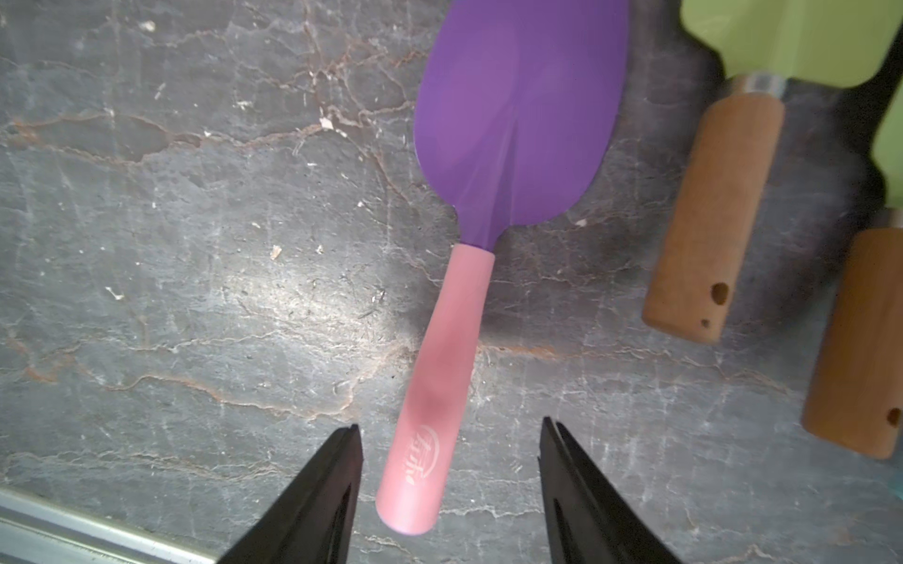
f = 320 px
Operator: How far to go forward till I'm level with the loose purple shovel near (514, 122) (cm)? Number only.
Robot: 6.9
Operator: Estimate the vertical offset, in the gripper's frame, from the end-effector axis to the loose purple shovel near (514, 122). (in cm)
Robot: 8.2 up
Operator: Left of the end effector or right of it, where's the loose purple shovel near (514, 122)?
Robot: right
